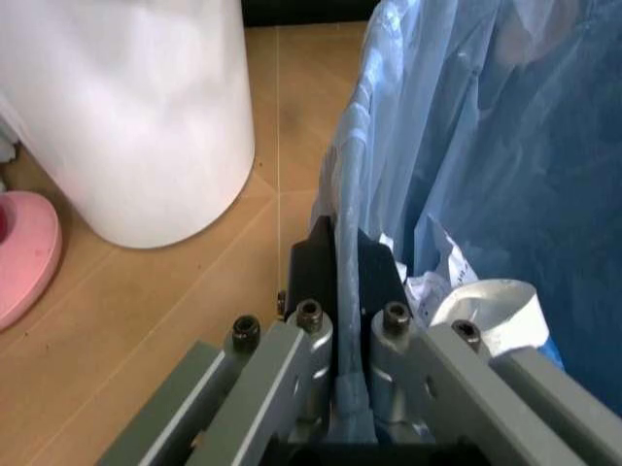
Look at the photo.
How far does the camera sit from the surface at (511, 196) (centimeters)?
~21.5 cm
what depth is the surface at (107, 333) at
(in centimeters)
~47.1 cm
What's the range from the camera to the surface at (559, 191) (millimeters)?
~200 mm
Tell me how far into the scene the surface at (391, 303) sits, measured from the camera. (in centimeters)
~8.9 cm
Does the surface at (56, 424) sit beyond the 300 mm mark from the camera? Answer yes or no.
yes
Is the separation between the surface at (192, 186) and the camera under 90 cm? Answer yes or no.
yes
